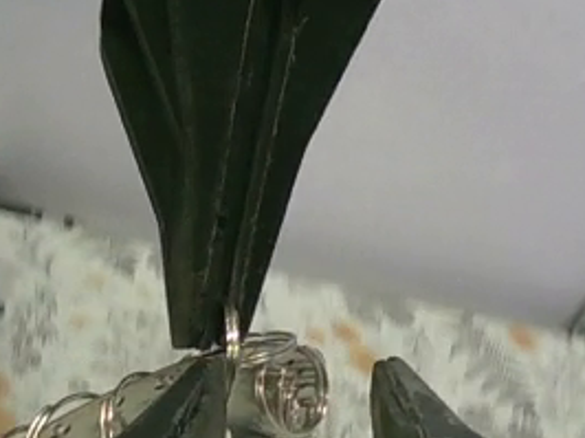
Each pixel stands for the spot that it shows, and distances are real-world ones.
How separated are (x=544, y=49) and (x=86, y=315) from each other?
1.657ft

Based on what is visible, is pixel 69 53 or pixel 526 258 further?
pixel 526 258

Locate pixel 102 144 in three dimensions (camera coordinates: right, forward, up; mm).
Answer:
(-183, 836, 71)

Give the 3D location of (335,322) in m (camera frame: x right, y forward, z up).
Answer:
(0.042, 0.838, -0.101)

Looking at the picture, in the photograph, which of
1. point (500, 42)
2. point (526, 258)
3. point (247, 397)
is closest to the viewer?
point (247, 397)

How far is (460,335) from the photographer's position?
90.8cm

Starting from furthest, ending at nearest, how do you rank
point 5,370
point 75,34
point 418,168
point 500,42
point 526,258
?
1. point 526,258
2. point 418,168
3. point 500,42
4. point 75,34
5. point 5,370

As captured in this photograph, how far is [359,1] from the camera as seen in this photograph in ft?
0.509

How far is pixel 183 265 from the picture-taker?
0.166 meters

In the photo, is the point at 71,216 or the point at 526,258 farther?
the point at 526,258

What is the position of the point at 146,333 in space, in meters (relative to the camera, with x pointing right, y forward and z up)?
(-0.123, 0.722, -0.096)

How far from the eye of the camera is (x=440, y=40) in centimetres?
82.9

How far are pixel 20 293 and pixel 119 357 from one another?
0.098 meters

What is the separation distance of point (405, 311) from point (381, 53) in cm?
26.7

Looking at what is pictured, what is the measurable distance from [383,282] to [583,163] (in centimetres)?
25.7

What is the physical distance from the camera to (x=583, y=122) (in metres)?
0.909

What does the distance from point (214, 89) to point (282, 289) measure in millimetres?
702

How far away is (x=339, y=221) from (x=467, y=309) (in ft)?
0.717

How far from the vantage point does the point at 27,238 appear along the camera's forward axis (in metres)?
0.764

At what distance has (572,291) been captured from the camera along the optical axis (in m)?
1.052

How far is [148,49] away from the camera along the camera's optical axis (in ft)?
0.575

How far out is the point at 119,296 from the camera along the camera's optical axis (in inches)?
29.41

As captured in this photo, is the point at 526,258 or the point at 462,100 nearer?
the point at 462,100
